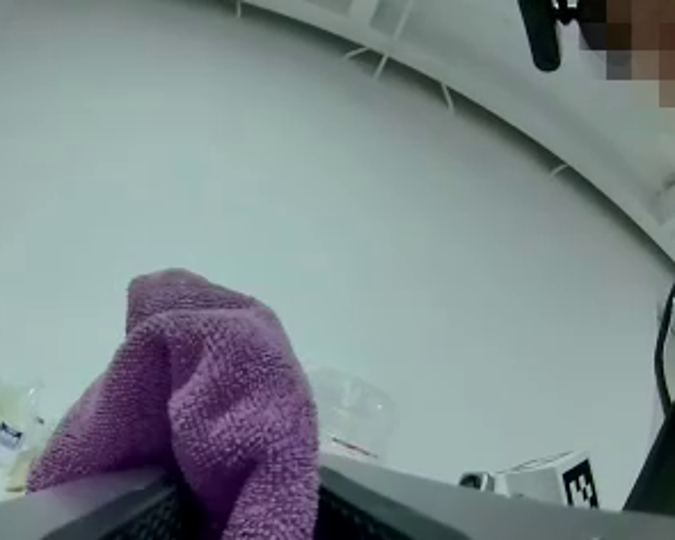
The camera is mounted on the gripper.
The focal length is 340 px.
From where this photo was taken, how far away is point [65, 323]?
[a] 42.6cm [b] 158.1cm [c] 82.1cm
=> c
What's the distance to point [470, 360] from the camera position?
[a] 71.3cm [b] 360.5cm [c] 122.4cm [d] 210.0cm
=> c
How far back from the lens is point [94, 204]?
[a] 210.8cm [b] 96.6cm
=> b
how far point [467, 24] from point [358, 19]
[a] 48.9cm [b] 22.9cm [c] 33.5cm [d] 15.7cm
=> a
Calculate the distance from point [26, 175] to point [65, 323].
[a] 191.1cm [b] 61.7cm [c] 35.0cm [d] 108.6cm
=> b
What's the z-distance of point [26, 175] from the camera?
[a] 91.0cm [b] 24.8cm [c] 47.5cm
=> a
